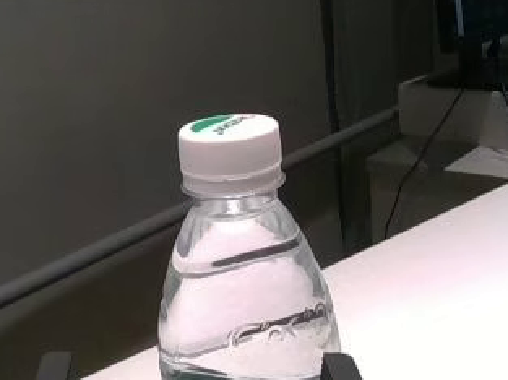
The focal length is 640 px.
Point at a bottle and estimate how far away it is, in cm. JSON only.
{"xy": [245, 320], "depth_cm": 20.0}
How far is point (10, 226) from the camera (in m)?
0.941
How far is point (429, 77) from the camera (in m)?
1.221
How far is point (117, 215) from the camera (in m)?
1.068
